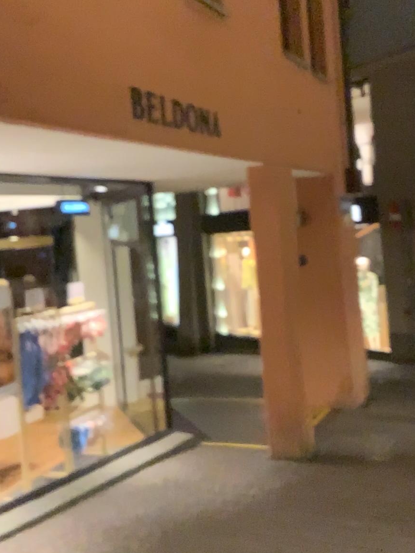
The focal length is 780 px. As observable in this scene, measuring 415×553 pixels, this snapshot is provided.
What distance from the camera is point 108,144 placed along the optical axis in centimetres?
394

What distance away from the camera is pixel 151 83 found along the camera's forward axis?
4132mm

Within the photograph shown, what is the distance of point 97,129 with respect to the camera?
365 cm

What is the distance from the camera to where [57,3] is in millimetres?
3326

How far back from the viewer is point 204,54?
4792 millimetres

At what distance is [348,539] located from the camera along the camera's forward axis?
4.69 m

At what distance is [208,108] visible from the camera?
479 centimetres

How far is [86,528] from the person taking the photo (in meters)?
4.91
